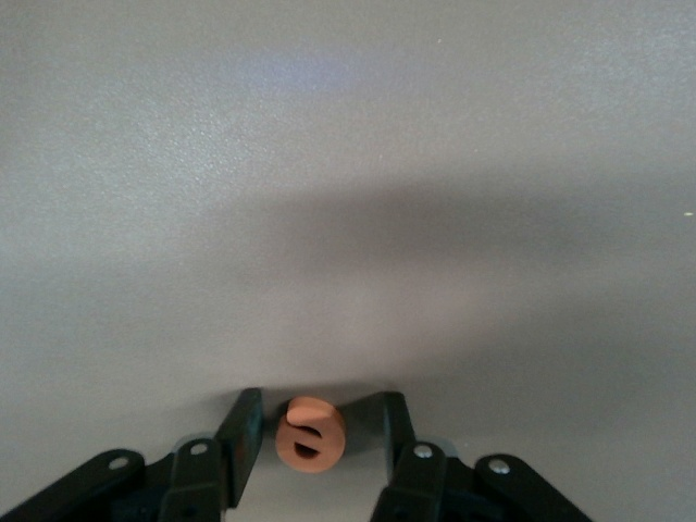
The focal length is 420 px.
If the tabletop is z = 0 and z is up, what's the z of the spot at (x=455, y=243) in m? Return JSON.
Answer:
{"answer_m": 0.000}
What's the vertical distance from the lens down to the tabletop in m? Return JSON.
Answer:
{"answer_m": 0.146}
